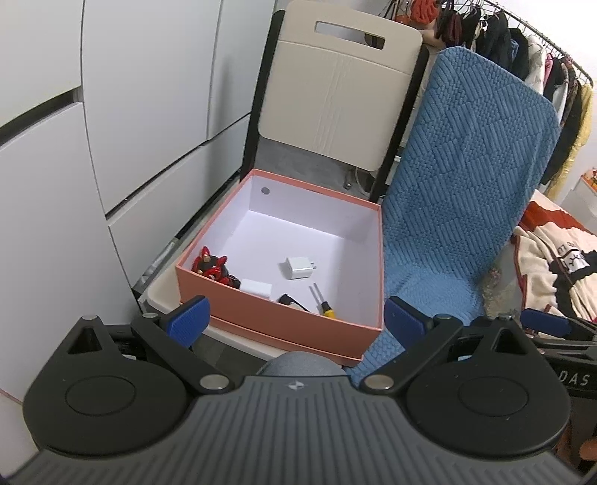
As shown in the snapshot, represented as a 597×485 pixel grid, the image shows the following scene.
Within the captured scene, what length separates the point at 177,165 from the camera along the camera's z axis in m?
0.600

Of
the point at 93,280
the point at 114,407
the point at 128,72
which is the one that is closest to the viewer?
the point at 114,407

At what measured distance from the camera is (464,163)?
522 millimetres

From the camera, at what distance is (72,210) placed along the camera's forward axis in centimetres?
32.4

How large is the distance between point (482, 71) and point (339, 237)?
52.0cm

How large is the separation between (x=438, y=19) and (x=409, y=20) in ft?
0.575

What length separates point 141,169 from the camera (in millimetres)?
470

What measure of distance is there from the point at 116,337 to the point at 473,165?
2.156ft

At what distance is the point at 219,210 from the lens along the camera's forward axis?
1.630 ft

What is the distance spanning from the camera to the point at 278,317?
377 millimetres

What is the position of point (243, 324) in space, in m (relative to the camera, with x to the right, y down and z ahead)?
(-0.084, 0.142, 0.415)

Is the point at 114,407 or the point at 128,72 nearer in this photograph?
the point at 114,407

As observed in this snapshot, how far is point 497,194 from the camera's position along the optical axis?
53.0 cm

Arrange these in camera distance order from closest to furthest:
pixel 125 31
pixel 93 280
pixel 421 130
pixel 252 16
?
1. pixel 125 31
2. pixel 93 280
3. pixel 421 130
4. pixel 252 16

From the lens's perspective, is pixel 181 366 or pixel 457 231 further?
pixel 457 231

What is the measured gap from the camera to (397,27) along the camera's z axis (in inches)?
16.81

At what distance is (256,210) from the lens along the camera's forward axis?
0.689 metres

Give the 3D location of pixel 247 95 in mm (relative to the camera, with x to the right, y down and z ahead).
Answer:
(-157, -434, 795)

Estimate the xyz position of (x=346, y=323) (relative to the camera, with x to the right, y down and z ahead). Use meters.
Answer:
(0.065, 0.119, 0.356)

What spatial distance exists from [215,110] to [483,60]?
0.647 meters

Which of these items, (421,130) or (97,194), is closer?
(97,194)

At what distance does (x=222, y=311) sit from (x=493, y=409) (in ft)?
1.323

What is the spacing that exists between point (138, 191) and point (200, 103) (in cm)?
24.7
